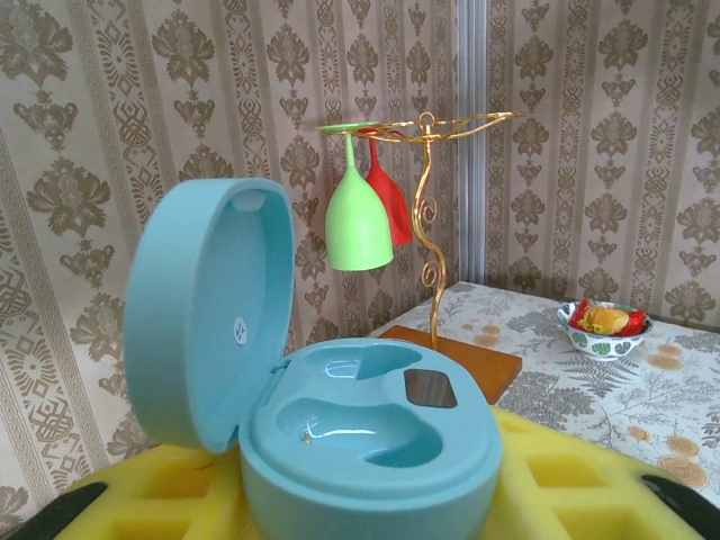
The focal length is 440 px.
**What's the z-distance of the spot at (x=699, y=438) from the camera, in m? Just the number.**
0.459

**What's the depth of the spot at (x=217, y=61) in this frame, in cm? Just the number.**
49.8

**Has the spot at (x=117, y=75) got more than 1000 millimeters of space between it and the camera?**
Nope.

